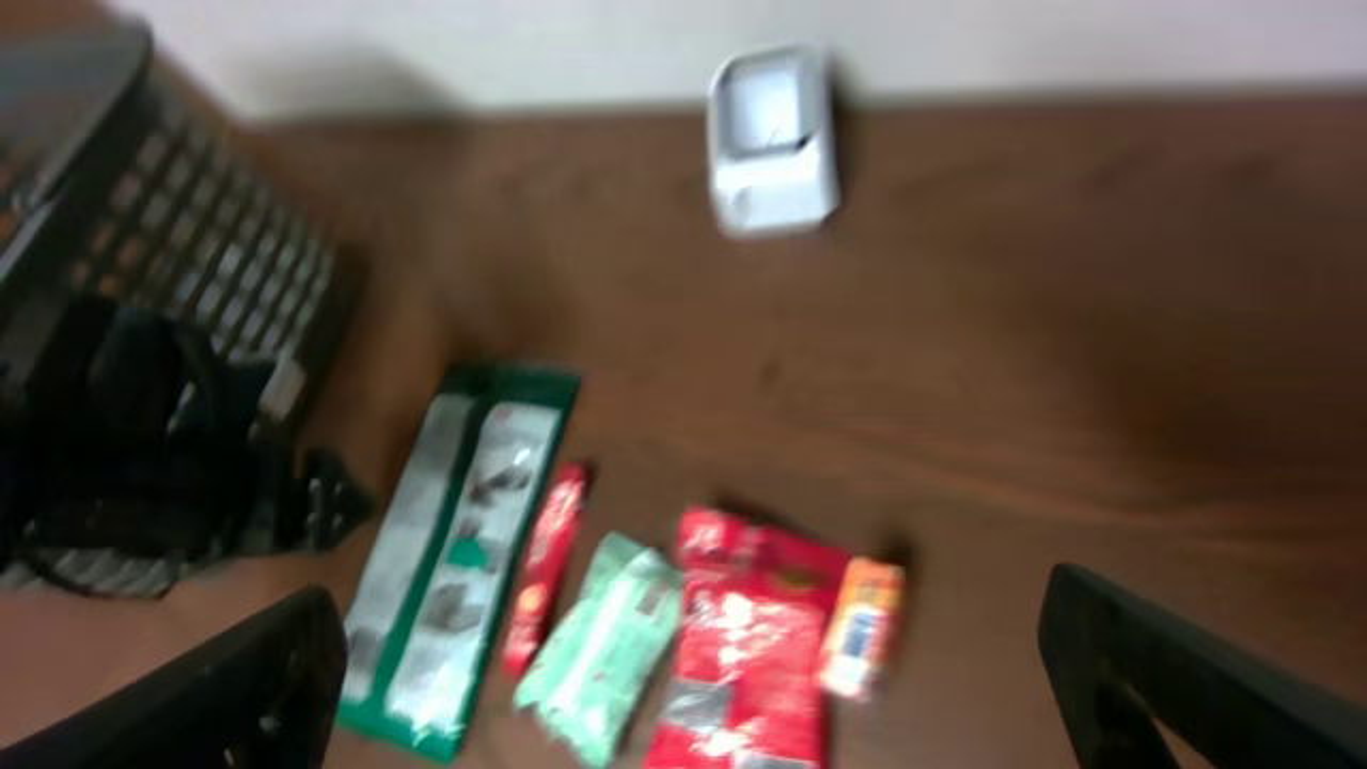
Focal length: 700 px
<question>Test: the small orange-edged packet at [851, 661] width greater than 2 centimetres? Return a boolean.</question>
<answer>true</answer>
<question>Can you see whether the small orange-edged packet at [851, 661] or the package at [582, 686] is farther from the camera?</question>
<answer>package</answer>
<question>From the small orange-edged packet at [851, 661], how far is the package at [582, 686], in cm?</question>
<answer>17.9</answer>
